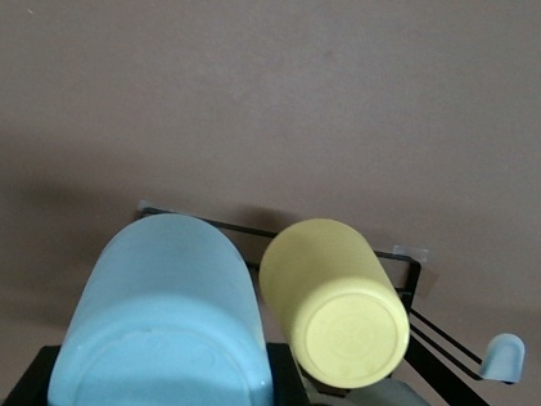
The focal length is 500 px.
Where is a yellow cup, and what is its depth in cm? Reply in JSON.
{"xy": [336, 302], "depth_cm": 23.3}
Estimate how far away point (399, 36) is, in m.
0.38
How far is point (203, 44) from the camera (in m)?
0.37
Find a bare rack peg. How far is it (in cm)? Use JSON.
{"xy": [501, 355], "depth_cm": 26.1}
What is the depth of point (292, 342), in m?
0.24
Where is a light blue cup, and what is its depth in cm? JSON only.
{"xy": [161, 359], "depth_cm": 12.8}
